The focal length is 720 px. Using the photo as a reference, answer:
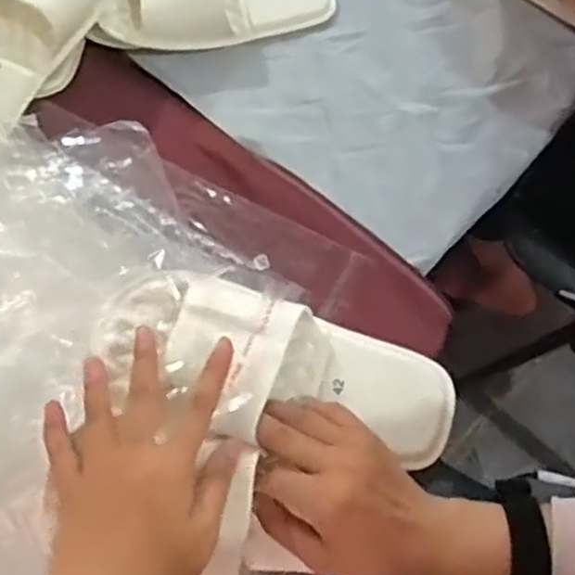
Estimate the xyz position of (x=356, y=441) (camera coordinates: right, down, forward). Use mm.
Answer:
(43, 93, 439)

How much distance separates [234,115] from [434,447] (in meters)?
0.349

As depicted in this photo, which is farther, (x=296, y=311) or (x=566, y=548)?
(x=296, y=311)

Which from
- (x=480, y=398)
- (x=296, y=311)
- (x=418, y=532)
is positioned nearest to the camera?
(x=418, y=532)

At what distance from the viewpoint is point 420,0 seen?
0.684 metres

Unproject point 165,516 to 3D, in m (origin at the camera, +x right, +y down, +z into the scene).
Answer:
(-0.060, 0.114, 0.373)

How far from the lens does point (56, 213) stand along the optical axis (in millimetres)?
562

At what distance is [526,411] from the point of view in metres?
1.147

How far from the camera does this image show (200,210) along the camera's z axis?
0.614m

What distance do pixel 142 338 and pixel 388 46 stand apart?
38.4 cm

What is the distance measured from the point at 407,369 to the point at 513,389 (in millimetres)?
735

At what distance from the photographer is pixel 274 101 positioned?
65.5 cm

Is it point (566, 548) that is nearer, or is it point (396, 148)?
point (566, 548)

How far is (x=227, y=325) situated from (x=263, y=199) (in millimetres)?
206

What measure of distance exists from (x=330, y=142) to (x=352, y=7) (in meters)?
0.146

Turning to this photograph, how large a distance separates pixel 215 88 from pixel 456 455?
728mm

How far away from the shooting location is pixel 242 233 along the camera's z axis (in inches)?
23.99

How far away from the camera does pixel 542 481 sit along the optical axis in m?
0.661

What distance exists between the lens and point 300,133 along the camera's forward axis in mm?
650

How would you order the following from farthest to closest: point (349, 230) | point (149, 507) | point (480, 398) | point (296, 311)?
point (480, 398) → point (349, 230) → point (296, 311) → point (149, 507)

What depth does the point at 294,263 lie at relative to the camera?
598mm

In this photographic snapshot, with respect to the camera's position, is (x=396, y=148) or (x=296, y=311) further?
(x=396, y=148)

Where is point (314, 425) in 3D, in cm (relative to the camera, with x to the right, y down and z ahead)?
(1.8, 8.3, 44.2)
